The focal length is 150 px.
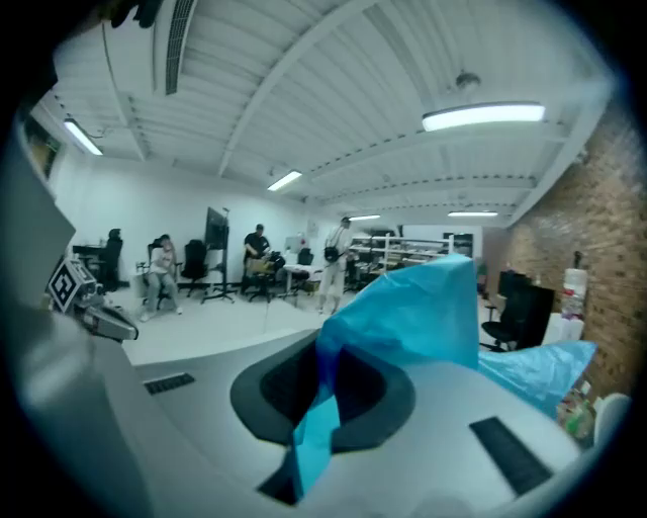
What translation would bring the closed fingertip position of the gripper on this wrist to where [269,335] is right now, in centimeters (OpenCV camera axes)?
(-25.9, 31.9, 53.8)

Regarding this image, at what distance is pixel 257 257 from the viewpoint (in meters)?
3.089

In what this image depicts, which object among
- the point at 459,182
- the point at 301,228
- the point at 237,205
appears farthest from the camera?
the point at 301,228

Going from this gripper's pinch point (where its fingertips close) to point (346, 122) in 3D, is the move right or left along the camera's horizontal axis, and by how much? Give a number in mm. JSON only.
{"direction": "right", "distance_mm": 273}

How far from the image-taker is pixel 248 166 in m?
2.823

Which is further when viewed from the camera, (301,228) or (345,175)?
(301,228)

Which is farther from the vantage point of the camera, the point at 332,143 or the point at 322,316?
the point at 322,316

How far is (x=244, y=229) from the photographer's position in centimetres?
349.7

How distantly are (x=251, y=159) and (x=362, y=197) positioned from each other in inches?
111.05

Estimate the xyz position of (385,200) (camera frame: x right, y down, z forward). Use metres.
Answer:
(1.710, -1.590, 4.053)

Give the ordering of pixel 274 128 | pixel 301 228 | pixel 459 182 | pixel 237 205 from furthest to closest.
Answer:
pixel 301 228
pixel 237 205
pixel 459 182
pixel 274 128

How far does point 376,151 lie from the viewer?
1.963m

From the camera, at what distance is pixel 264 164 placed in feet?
9.136

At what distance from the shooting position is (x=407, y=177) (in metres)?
2.700

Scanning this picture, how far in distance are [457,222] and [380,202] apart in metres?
2.321

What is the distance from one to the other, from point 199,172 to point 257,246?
2.316m

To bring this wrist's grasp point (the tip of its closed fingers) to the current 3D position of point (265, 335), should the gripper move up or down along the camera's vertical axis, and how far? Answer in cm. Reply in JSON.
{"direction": "down", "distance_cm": 31.9}

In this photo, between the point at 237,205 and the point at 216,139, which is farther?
the point at 237,205

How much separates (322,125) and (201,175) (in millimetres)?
3034

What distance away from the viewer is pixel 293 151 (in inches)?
93.18

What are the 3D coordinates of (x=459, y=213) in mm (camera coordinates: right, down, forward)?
(3140, -996, 2831)

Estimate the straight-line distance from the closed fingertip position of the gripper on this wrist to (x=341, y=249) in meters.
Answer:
2.482

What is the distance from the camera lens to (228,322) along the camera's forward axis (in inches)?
74.27

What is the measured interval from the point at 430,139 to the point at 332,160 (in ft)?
5.549

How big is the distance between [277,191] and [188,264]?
112.61 inches

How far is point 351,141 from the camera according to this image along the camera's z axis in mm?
1967

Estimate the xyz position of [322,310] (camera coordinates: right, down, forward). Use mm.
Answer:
(-56, 1037, 2834)
